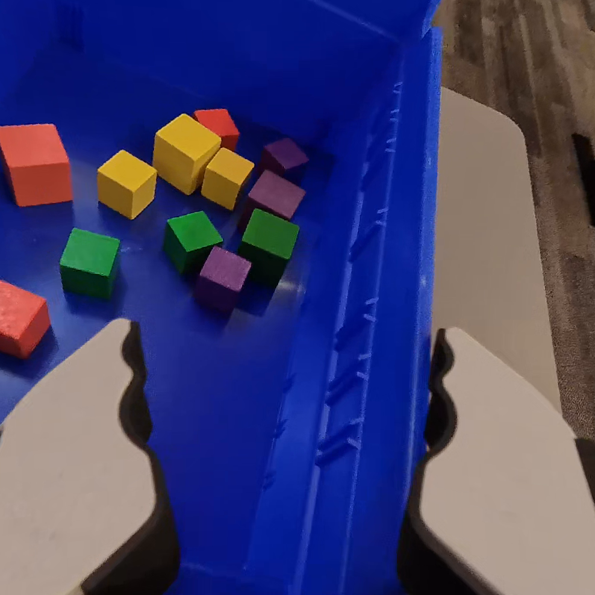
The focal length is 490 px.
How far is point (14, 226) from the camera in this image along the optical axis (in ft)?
0.744

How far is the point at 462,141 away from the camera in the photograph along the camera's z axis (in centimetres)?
40.4

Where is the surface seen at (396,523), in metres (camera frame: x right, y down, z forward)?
(0.023, 0.054, 0.109)

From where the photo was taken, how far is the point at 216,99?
0.323 meters

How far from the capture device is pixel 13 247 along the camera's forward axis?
8.69 inches

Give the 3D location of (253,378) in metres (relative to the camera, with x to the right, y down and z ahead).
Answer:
(-0.021, 0.041, 0.225)

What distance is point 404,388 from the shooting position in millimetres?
131

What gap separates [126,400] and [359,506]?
0.070 meters

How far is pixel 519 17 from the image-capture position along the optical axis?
9.377ft

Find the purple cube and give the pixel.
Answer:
(223, 276)

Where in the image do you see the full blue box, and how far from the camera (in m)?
(360,337), 0.170 m

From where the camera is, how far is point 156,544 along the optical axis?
0.067 m

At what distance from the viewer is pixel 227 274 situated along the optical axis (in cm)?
22.5
